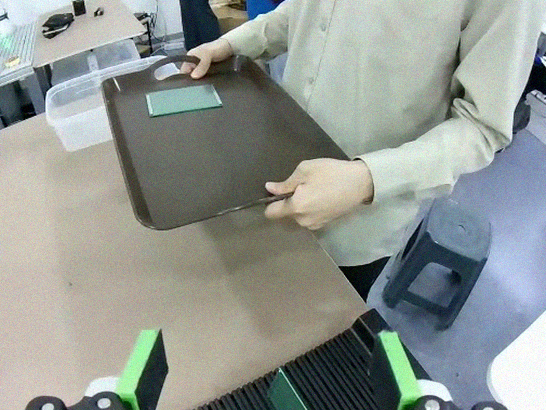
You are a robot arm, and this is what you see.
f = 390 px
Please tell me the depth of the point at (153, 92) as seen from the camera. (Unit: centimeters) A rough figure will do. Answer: From the look of it, the point at (153, 92) is 62 cm from the camera.
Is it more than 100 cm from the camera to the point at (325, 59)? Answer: No.
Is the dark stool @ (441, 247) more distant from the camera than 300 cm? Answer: No.
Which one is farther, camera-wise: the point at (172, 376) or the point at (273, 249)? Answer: Out of the point at (172, 376) and the point at (273, 249), the one further from the camera is the point at (273, 249).
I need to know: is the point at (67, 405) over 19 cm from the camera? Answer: Yes.
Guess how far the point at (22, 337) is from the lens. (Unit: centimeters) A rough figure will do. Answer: The range from the camera to the point at (22, 337) is 49 cm.
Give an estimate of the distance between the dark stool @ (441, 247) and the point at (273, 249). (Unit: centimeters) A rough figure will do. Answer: Going straight from the dark stool @ (441, 247) to the point at (273, 249) covers 90 cm.
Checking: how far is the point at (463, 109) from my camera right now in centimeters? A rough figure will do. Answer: The picture puts the point at (463, 109) at a depth of 47 cm.
